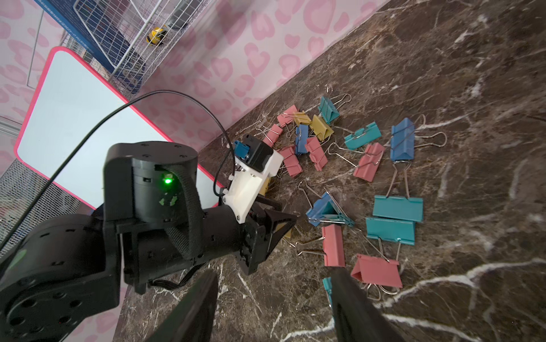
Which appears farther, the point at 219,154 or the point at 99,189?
the point at 219,154

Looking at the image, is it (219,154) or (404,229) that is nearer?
(404,229)

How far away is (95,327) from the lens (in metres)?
0.62

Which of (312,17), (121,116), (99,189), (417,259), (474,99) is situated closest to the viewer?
(417,259)

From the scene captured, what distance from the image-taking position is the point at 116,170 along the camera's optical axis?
147mm

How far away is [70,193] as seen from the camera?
43.0 centimetres

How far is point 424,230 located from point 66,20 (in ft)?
1.91

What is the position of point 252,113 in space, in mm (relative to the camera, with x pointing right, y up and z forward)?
(-53, 162, 570)

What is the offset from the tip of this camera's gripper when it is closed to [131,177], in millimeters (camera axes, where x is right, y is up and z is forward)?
(-114, 46, 60)

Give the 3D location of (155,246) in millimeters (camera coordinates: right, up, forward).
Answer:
(-105, -64, 174)

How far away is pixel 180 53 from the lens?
0.49 m

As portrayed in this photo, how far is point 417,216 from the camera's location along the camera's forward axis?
21.8 centimetres

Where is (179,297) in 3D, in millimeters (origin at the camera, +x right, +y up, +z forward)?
(-226, -289, 470)

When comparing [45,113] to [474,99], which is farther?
[45,113]

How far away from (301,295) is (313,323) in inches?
1.32

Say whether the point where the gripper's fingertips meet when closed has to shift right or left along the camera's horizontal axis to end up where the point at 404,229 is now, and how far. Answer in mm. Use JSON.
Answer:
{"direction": "right", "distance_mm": 157}

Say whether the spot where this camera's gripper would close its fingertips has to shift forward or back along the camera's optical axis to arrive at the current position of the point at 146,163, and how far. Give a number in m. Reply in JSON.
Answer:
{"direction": "forward", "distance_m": 0.058}

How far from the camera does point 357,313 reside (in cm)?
6.8

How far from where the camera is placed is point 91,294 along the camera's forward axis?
0.476 ft

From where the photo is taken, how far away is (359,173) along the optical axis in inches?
11.32

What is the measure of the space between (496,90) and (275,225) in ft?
1.01

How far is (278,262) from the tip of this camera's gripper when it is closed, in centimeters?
25.4

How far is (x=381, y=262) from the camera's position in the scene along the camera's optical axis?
218 millimetres

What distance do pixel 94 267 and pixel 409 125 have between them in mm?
366

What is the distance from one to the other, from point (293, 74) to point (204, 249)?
0.50 metres

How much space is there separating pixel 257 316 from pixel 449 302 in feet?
0.85

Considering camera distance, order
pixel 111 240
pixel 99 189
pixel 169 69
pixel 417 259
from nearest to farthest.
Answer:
1. pixel 111 240
2. pixel 417 259
3. pixel 99 189
4. pixel 169 69
